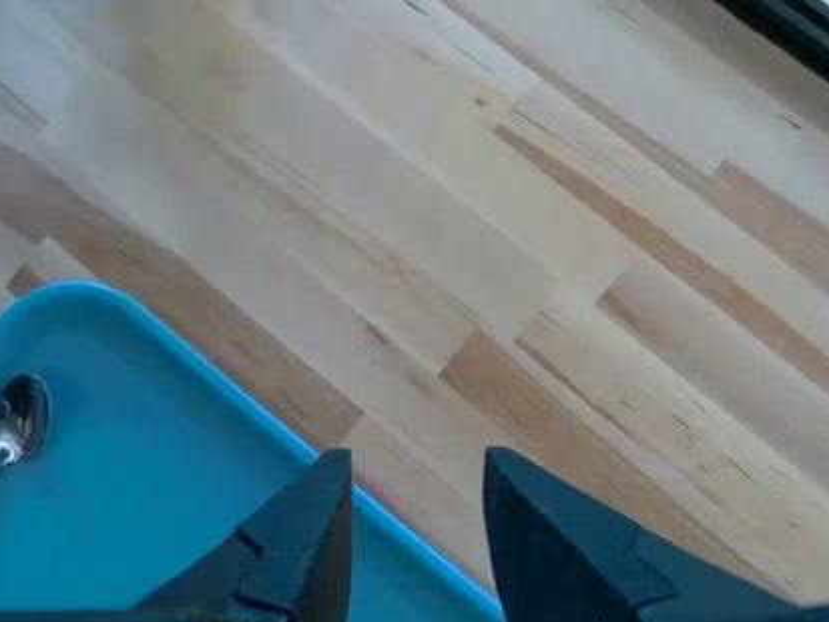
The fingertips would draw even with the spoon at pixel (19,412) after a forward move of 25.8 cm.
The lateral move that lines the hand up with the spoon at pixel (19,412) is 21.8 cm left.
The camera's distance to the tray at pixel (171,454) comes out to 40.1 cm.
